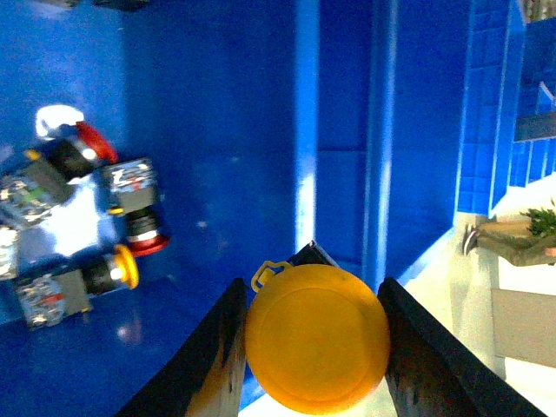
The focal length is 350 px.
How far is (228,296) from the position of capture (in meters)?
0.09

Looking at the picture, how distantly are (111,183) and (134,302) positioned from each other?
101 millimetres

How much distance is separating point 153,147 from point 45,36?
10.4cm

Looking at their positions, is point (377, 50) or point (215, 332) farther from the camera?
point (377, 50)

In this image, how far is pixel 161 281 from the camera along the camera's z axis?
1.040 feet

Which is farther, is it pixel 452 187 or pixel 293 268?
pixel 452 187

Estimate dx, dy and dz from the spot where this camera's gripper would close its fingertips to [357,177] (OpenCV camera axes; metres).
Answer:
(0.055, -0.050, 0.175)

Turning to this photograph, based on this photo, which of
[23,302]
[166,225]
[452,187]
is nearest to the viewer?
[23,302]

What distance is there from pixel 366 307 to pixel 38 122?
263mm

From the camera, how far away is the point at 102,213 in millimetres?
280

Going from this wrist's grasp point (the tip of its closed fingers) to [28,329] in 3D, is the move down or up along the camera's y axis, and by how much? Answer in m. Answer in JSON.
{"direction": "down", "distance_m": 0.060}

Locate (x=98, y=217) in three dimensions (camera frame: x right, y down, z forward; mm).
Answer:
(-144, 3, 278)

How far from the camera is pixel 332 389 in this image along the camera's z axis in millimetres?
80

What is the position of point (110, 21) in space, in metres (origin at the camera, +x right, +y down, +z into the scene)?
(-0.134, -0.154, 0.276)

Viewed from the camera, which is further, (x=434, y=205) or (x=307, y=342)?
(x=434, y=205)

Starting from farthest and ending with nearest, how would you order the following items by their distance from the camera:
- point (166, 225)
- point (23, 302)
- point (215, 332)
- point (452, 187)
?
point (452, 187) → point (166, 225) → point (23, 302) → point (215, 332)

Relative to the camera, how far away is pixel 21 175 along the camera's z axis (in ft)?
0.71

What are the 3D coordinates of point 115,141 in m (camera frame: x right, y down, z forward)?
(-0.135, -0.060, 0.286)

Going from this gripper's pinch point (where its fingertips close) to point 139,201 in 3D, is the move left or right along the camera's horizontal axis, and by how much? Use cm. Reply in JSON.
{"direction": "left", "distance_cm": 11.8}

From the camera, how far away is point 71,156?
0.24 meters

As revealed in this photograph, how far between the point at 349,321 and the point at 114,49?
294 mm

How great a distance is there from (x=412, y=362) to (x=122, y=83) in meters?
0.30

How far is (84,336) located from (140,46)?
0.23 meters

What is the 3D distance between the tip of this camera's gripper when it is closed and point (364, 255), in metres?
0.20

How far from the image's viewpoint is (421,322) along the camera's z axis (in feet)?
0.25

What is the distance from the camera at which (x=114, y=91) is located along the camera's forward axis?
28.2 centimetres

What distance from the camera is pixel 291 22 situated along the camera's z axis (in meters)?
0.19
